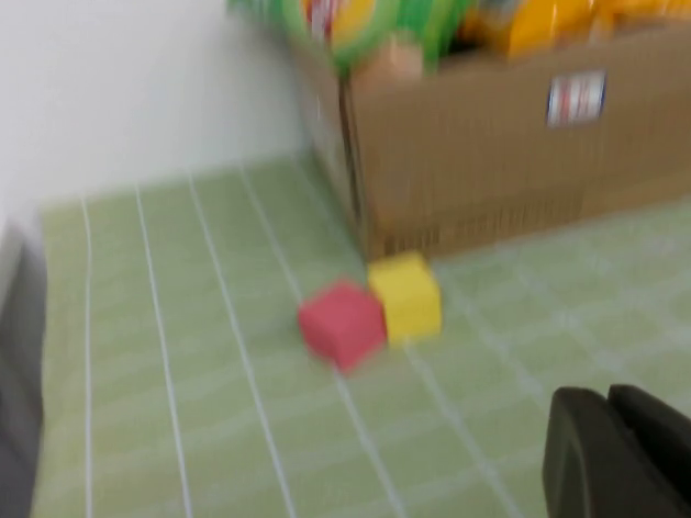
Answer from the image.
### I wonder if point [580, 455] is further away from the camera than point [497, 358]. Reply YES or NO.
NO.

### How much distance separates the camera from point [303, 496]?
Approx. 12.9 inches.

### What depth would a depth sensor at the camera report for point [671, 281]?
Approx. 16.6 inches.

